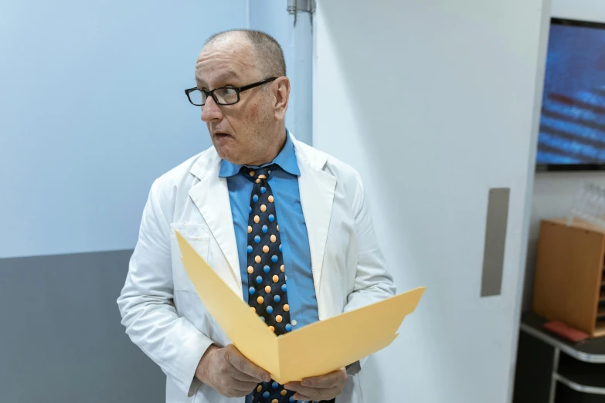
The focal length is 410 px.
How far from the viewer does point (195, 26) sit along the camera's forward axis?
4.95 feet

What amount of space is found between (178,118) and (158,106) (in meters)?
0.08

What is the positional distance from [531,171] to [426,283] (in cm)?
65

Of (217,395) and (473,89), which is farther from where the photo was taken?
(473,89)

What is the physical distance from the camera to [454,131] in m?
1.52

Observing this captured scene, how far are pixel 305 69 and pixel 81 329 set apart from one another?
3.99 feet

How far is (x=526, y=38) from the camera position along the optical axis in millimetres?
1559

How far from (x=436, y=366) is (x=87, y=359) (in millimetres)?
1317

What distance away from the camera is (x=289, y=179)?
1.09m

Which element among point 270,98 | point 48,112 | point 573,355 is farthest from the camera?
point 573,355

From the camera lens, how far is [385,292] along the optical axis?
3.66 ft

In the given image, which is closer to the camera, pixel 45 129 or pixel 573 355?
pixel 45 129

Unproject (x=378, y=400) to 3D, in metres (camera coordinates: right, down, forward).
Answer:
(0.29, 0.74, 1.54)

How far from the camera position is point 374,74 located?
1.38 m

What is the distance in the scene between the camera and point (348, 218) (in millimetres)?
1107

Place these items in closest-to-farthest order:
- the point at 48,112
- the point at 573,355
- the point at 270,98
the point at 270,98, the point at 48,112, the point at 573,355

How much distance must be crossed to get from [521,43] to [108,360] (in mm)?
1938

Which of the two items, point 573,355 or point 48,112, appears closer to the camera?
point 48,112

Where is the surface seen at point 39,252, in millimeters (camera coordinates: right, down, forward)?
(-910, 177, 1426)

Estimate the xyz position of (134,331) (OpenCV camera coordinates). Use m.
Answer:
(-0.40, 0.31, 0.98)

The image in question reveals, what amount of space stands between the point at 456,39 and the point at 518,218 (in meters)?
0.75

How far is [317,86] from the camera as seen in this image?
4.39 feet

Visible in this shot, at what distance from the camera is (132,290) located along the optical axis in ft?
3.31
